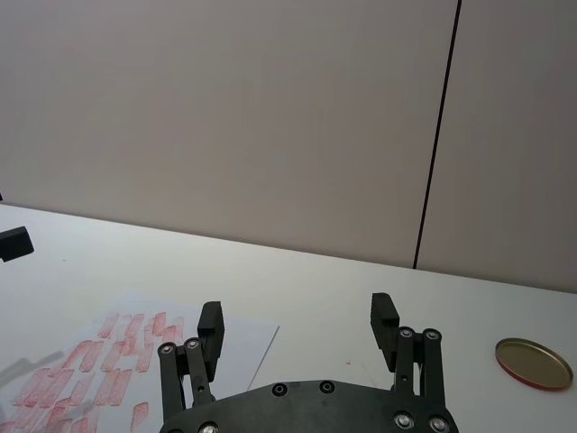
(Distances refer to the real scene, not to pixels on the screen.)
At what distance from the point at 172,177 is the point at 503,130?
503mm

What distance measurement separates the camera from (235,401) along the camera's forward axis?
99mm

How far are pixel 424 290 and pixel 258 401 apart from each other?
43.6cm

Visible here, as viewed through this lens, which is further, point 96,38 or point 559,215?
point 96,38

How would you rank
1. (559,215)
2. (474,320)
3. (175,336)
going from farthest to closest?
(559,215), (474,320), (175,336)

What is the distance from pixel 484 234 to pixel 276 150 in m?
0.326

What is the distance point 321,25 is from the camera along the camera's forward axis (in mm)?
462

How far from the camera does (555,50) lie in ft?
1.329

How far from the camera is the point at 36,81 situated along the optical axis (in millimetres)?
612

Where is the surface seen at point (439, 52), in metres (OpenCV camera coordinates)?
(0.189, -0.204, 0.437)

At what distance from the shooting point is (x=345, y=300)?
0.467m

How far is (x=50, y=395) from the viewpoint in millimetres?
325

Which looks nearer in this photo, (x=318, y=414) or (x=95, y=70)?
(x=318, y=414)

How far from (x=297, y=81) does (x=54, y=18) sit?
407 mm

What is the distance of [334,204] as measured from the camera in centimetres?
55.0

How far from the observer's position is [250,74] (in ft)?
1.676

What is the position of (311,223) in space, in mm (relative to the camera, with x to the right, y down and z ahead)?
(39, 11, 573)

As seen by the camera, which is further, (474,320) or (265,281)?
(265,281)

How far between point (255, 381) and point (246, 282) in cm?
16.6

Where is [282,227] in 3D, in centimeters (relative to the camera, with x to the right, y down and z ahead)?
(-0.8, 1.8, 59.0)

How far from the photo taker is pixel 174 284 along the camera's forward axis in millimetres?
493

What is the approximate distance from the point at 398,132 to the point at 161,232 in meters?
0.434

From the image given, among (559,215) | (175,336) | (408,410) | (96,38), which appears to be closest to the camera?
(408,410)
